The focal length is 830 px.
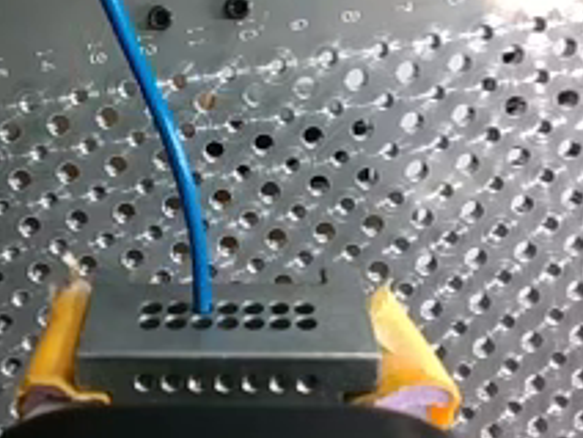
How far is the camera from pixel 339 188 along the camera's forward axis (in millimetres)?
339

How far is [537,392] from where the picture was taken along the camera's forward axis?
14.58 inches

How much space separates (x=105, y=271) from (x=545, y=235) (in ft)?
0.597

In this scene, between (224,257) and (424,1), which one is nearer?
(424,1)

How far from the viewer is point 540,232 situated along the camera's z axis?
35.1 centimetres

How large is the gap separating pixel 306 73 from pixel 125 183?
0.280 ft

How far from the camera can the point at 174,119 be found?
12.87 inches

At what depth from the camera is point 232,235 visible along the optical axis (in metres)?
0.342

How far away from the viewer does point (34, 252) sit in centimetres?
33.7

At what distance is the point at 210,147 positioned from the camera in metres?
0.336

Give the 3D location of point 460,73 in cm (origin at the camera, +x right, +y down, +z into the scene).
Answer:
(6.6, -5.7, 33.1)

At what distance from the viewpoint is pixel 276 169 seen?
1.101 feet

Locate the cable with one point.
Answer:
[138, 64]

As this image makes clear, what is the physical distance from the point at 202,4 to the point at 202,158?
0.061m

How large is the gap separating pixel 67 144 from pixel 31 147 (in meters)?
0.015

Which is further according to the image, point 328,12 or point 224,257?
point 224,257

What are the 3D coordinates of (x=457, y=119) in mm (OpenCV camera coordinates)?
(67, -40, 340)
